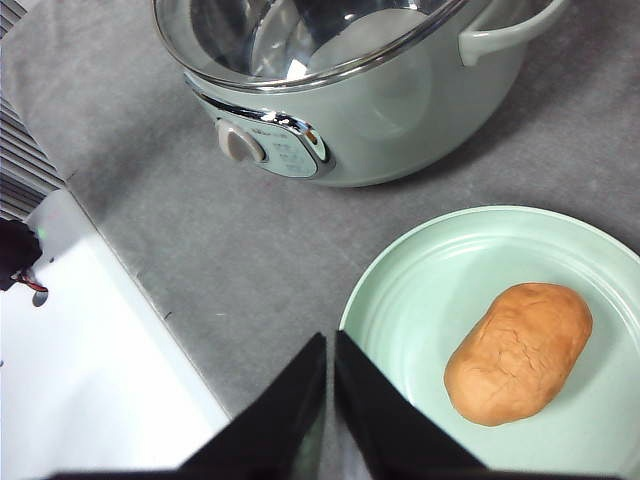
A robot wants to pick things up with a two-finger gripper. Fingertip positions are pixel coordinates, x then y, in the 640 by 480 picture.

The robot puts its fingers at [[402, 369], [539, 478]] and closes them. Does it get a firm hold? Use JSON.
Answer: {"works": false, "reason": "slips"}

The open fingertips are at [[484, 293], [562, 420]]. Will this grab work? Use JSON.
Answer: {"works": true}

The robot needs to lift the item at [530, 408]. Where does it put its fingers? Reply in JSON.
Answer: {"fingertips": [[464, 314], [579, 404]]}

